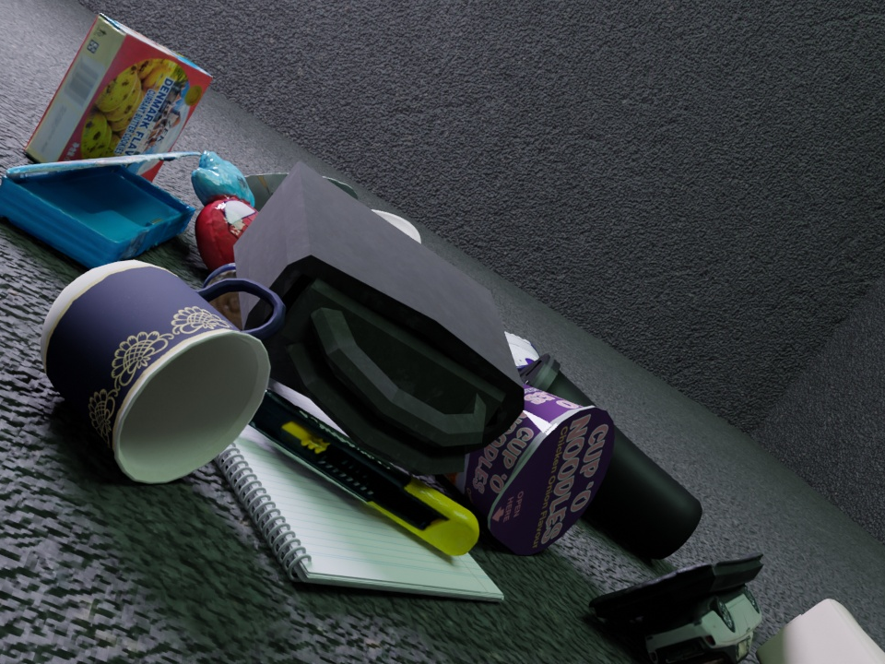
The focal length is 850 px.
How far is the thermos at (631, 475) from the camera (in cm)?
81.9
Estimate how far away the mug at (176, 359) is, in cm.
41.9
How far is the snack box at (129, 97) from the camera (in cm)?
80.2
